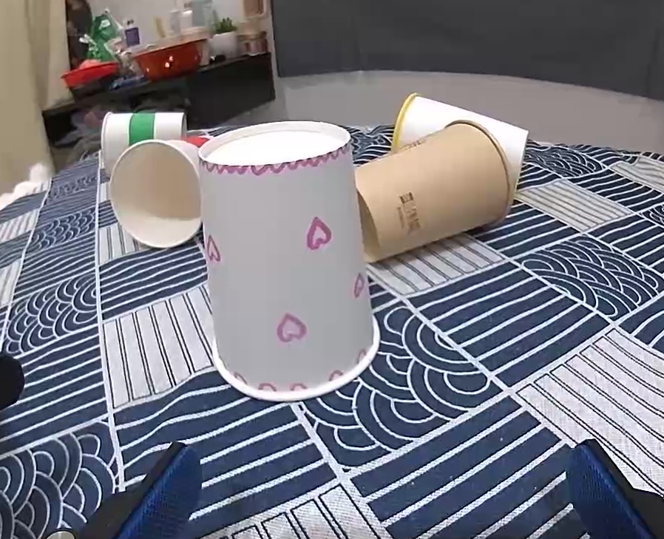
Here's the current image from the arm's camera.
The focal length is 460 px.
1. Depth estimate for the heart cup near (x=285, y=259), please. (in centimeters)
14.7
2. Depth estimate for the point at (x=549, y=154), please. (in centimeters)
41.4
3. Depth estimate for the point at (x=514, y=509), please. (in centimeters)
12.0
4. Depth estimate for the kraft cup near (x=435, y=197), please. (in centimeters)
23.2
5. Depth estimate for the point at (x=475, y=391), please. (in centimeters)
16.6
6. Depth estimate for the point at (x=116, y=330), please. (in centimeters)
22.4
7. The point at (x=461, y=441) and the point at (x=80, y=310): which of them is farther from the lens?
point at (x=80, y=310)
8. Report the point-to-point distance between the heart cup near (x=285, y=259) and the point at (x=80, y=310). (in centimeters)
17.0
